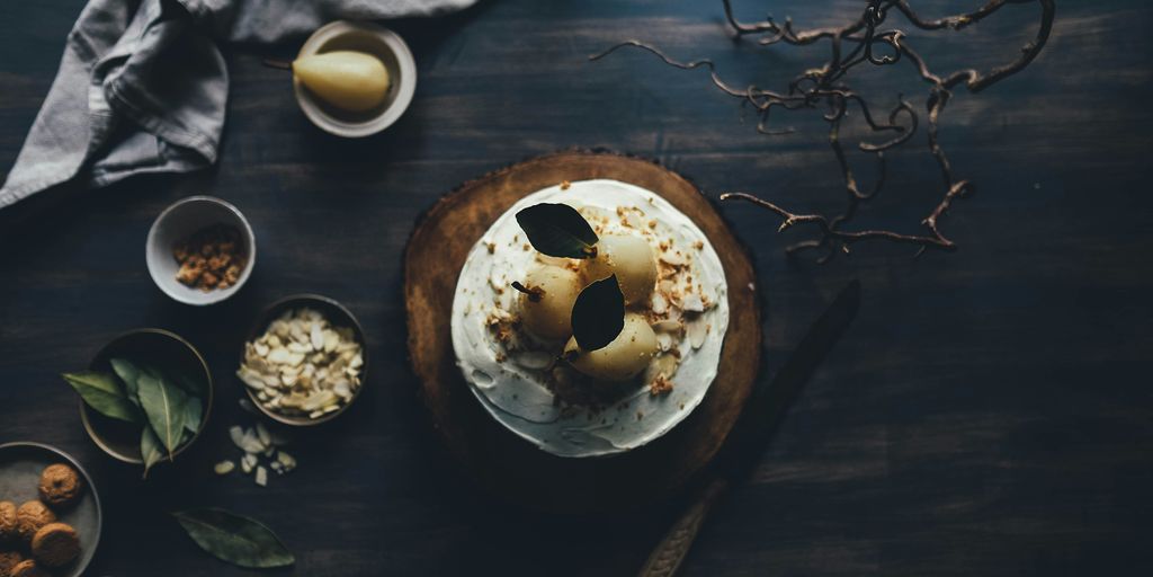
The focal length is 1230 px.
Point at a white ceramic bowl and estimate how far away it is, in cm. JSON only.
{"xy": [378, 50], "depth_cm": 95.4}
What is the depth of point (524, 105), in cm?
97.0
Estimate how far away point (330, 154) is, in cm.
96.6
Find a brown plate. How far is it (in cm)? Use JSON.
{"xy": [516, 452], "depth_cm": 91.2}
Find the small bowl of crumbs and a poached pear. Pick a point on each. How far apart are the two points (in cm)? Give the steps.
Small bowl of crumbs: at (200, 250), depth ~ 94.0 cm
Poached pear: at (343, 79), depth ~ 91.8 cm
Offset across the image ~ 17.0 cm
Depth offset = 94.0 - 91.8 = 2.2 cm
Straight-line distance = sqrt(offset across the image**2 + depth offset**2) = sqrt(17.0**2 + 2.2**2) = 17.1 cm
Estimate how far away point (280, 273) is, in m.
0.962
